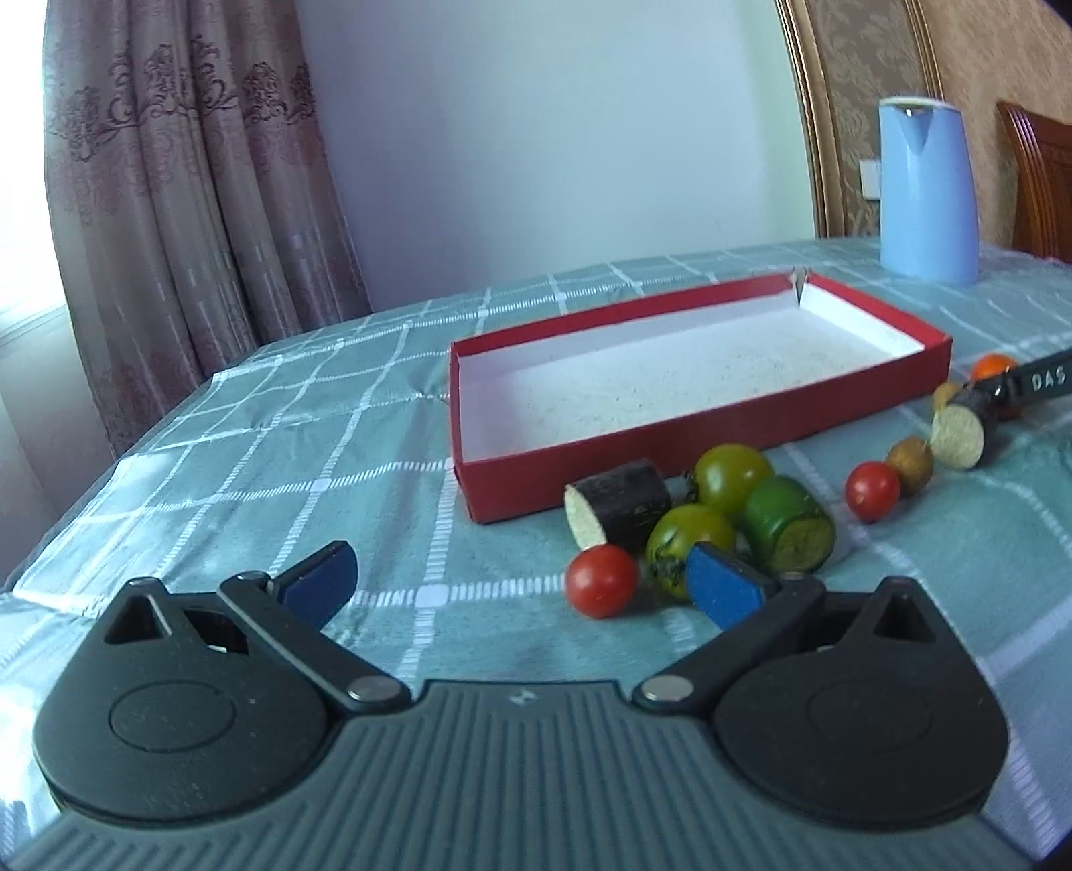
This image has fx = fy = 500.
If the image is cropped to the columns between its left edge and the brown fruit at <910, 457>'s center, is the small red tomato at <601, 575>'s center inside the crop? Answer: yes
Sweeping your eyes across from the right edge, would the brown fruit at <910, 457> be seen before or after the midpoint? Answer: before
